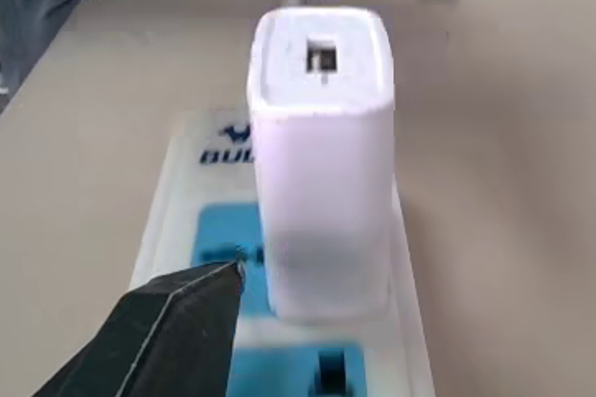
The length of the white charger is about 0.065 meters.
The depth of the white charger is 0.122 meters.
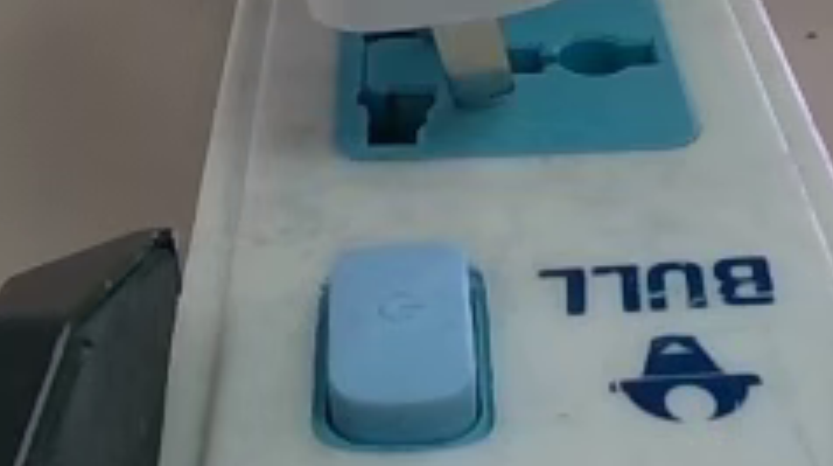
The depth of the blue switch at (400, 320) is 0.101 meters.
